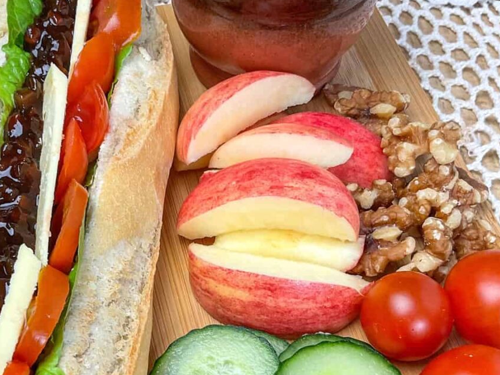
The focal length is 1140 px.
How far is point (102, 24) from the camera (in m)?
0.444
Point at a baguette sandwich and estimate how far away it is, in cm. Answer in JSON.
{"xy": [15, 348], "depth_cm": 35.8}
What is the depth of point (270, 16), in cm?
43.2
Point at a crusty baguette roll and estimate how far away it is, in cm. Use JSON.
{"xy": [92, 352], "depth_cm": 37.5}
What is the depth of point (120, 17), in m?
0.443
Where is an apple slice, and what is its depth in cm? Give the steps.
Location: (270, 200)
Opposite edges: (183, 202), (353, 200)
Apparent size = √((353 - 183)² + (202 - 200)²) = 170 px
True size ≈ 6.2 cm
Distance from the camera = focal length × true size / apparent size = 1140 × 6.2 / 170 = 41.6 cm
